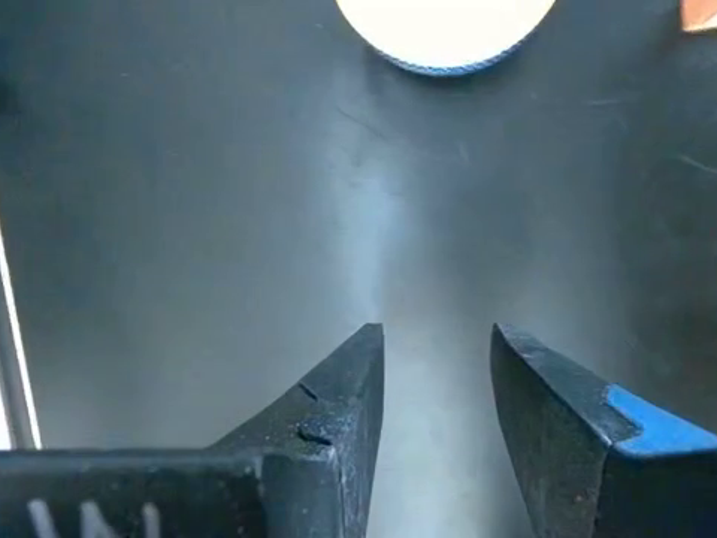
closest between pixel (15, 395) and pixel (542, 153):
pixel (542, 153)
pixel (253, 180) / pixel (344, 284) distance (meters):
0.090
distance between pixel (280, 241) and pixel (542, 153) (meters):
0.175
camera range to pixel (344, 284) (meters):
0.318
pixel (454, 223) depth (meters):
0.301
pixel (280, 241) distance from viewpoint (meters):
0.323
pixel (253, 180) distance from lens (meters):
0.323
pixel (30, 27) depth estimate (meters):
0.342
